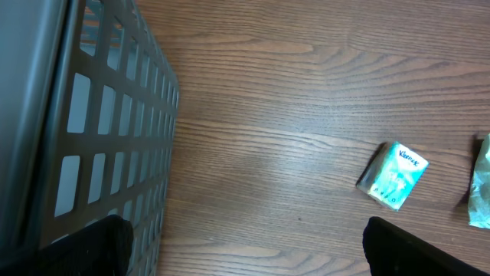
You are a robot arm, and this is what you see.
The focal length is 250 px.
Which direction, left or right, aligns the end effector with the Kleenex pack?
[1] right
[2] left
[1] right

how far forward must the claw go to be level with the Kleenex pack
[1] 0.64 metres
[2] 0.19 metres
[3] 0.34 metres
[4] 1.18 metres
[2] 0.19 metres

